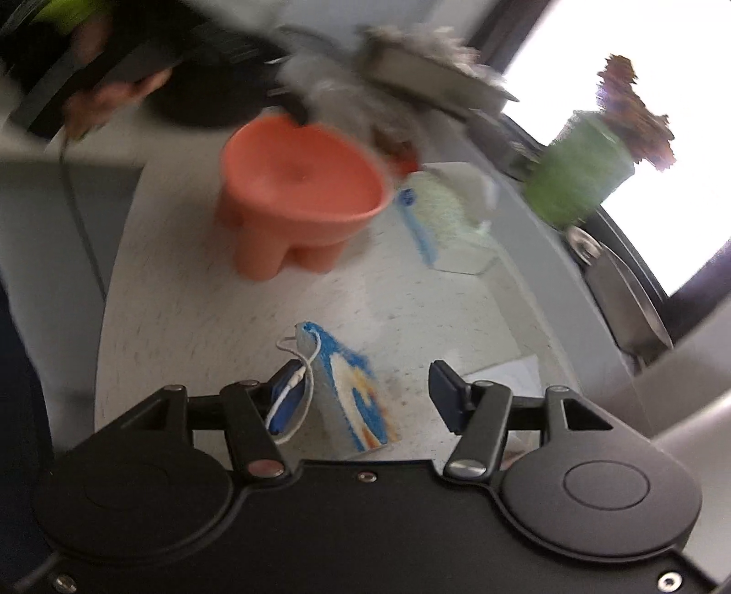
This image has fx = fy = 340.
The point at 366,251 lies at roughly 380 mm from the camera.
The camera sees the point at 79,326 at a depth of 183 mm.
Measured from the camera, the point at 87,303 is 196 mm away.
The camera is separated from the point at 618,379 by 268 mm.
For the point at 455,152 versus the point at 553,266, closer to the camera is the point at 553,266.
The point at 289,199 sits 292 mm from the camera.
